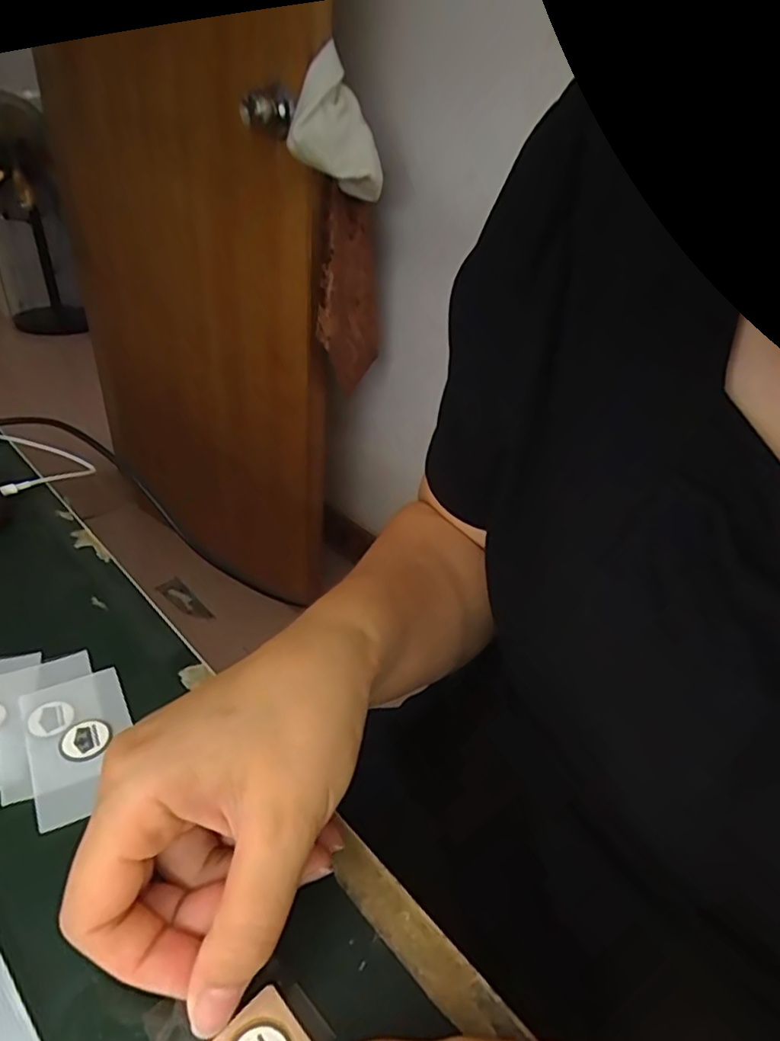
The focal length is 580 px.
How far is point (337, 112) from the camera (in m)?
0.842
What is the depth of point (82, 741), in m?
0.251
